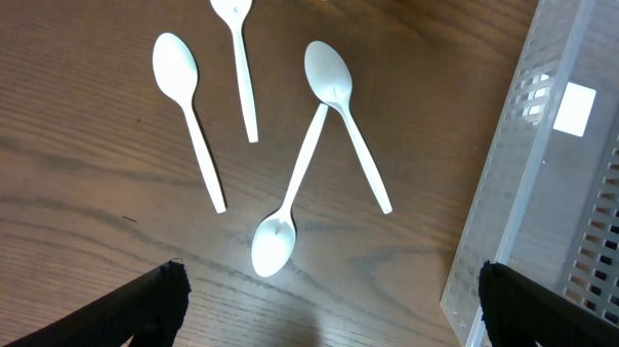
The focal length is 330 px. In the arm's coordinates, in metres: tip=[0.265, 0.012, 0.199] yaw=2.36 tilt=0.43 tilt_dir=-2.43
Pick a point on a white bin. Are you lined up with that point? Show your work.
White bin: pixel (561, 217)
Where the gripper would land: (320, 194)
Error right in the image ≈ 0.226 m
Error up in the image ≈ -0.021 m
Image right, in the arm's axes = (cos(yaw), sin(yaw)) = (cos(2.36), sin(2.36)) = (-0.710, 0.704)
Image up, in the arm's axes = (-sin(yaw), cos(yaw)) = (-0.704, -0.710)
Move = error right × image right + error up × image up = 0.226 × (-0.710, 0.704) + (-0.021) × (-0.704, -0.710) = (-0.146, 0.174) m
Target = tip + move = (0.265, 0.012) + (-0.146, 0.174) = (0.119, 0.186) m
Distance to move = √((-0.146)² + 0.174²) = 0.227 m
Lined up (within 0.02 m)? 0.227 ≥ 0.02, so no
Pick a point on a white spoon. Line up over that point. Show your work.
White spoon: pixel (174, 64)
Where the gripper would land: (320, 194)
Error right in the image ≈ -0.130 m
Error up in the image ≈ 0.115 m
Image right, in the arm's axes = (cos(yaw), sin(yaw)) = (cos(2.36), sin(2.36)) = (-0.710, 0.704)
Image up, in the arm's axes = (-sin(yaw), cos(yaw)) = (-0.704, -0.710)
Move = error right × image right + error up × image up = -0.130 × (-0.710, 0.704) + 0.115 × (-0.704, -0.710) = (0.011, -0.173) m
Target = tip + move = (0.265, 0.012) + (0.011, -0.173) = (0.276, -0.161) m
Distance to move = √(0.011² + (-0.173)²) = 0.173 m
Lined up before moving (within 0.02 m)? 0.173 ≥ 0.02, so no
